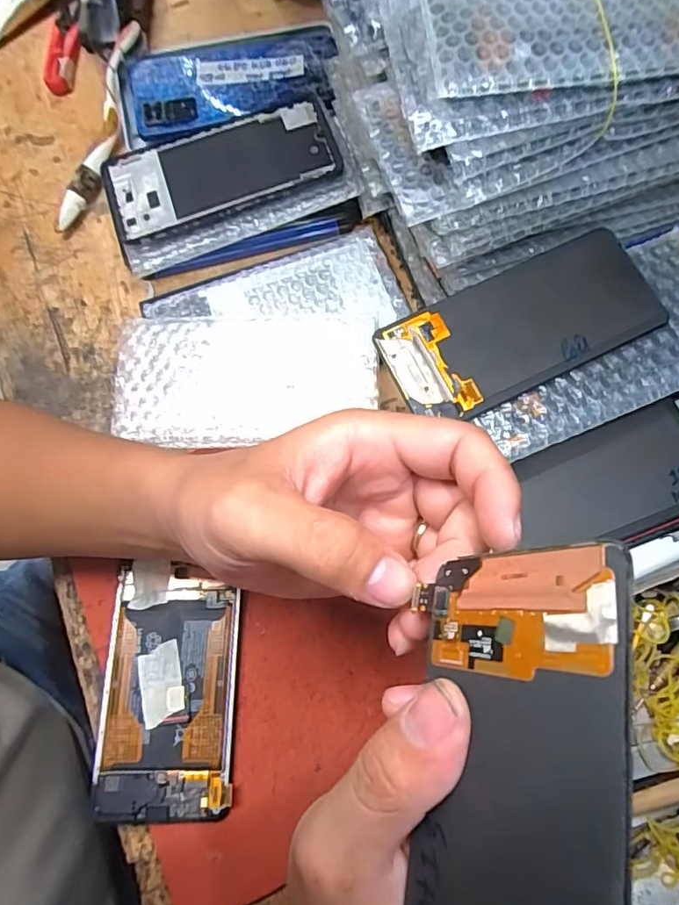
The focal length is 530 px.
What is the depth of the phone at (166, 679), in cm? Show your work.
Opposite edges: (169, 565), (156, 825)
Real size across the line of sight ≈ 14.7 cm
Apparent size = √((169 - 156)² + (825 - 565)²) = 260 px
Distance = focal length · real size / apparent size = 530 · 14.7 / 260 = 30.0 cm
